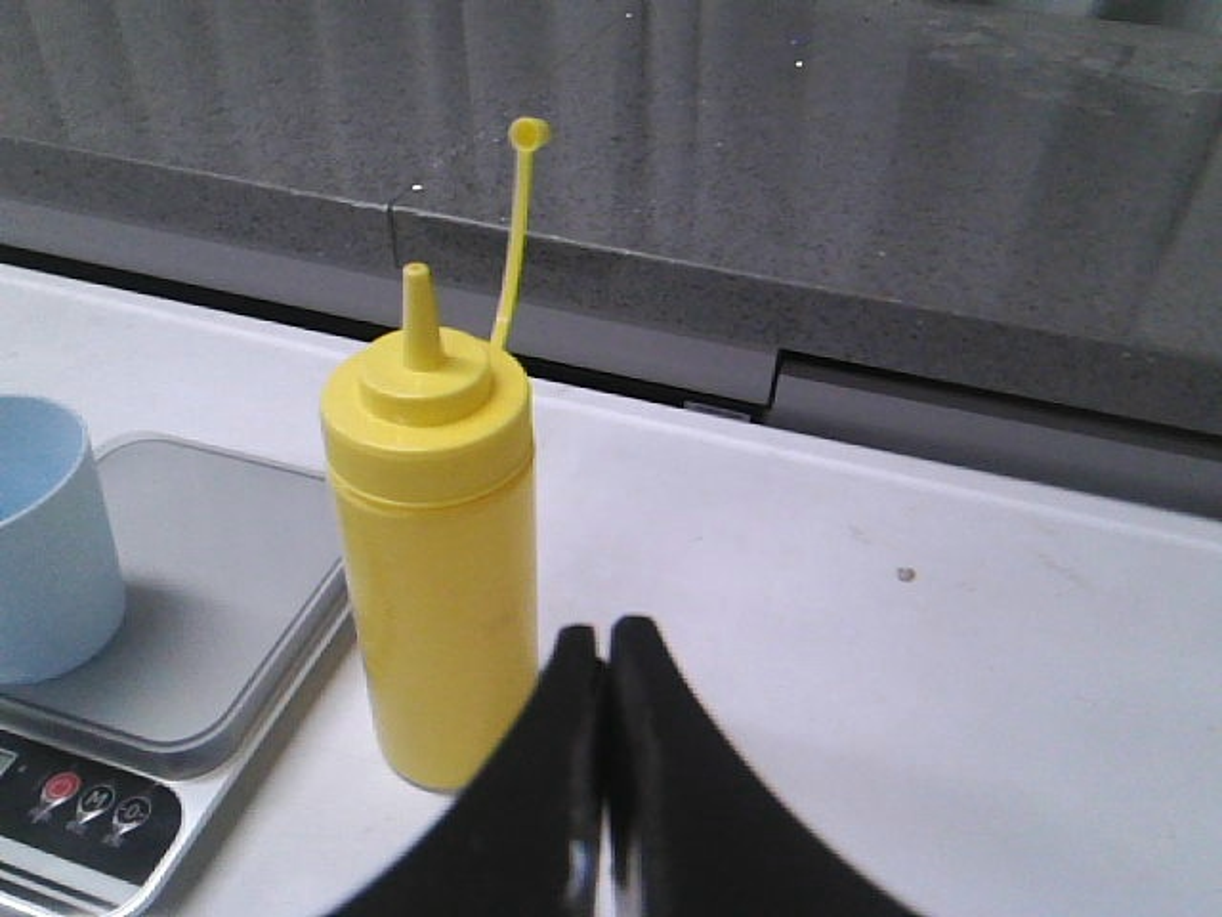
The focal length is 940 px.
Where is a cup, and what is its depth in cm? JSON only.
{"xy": [48, 537], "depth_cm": 29.6}
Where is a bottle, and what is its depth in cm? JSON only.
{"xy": [434, 537], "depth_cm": 27.2}
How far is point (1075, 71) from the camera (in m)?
0.772
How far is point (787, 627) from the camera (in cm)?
42.1
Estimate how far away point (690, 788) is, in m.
0.077
